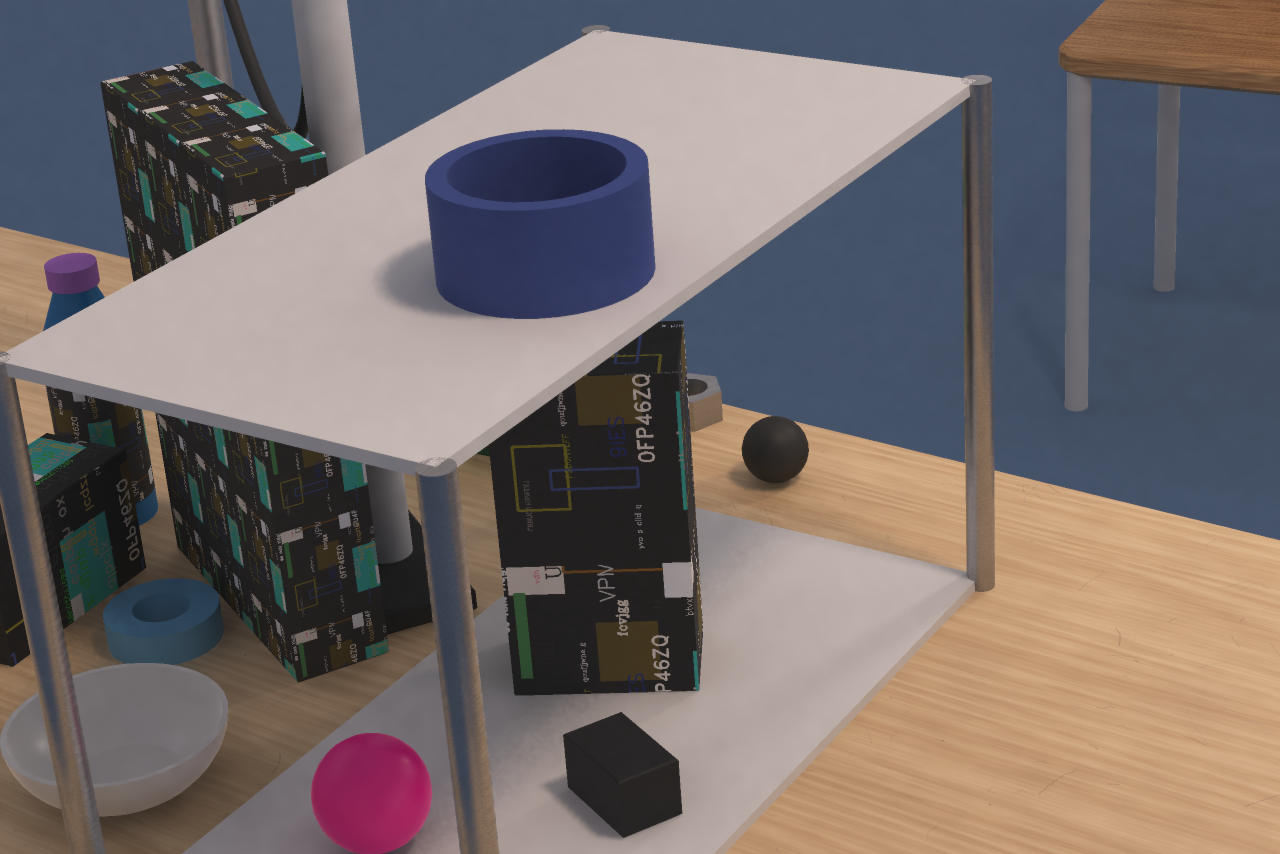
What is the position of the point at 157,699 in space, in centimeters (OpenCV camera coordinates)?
(-24.8, 14.0, 134.0)

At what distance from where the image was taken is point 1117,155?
3947 millimetres

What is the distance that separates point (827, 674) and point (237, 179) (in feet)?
1.286

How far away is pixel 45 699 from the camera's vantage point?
1138mm

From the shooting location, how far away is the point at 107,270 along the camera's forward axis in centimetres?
191.9

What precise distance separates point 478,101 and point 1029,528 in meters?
0.409

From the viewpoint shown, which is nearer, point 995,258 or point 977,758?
point 977,758

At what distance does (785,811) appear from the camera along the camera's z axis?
1.250 metres

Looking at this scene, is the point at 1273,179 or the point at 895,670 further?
the point at 1273,179

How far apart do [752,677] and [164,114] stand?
420 mm

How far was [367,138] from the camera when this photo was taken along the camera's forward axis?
4.235 meters

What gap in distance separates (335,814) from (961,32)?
3497 millimetres

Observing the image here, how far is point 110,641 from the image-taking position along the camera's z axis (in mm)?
1417

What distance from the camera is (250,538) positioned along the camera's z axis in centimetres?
138.7

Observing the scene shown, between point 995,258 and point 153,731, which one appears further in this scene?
point 995,258

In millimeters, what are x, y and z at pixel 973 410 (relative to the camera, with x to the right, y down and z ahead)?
(176, -9, 1374)

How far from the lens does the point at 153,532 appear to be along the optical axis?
1.547m
